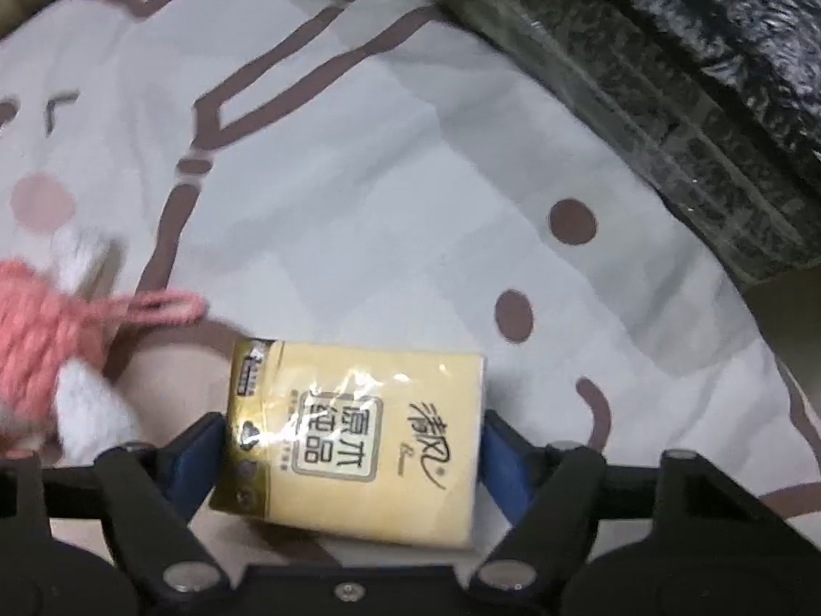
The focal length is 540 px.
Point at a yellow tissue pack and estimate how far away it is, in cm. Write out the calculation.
Pixel: (358, 439)
Endpoints: (229, 427), (478, 453)
Span in pixels = √((478 - 229)² + (453 - 427)²) = 250 px
Real span ≈ 6.3 cm
Depth = focal length × real span / span in pixels = 540 × 6.3 / 250 = 13.6 cm
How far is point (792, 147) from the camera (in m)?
0.119
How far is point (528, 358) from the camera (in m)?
0.171
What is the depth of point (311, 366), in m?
0.138
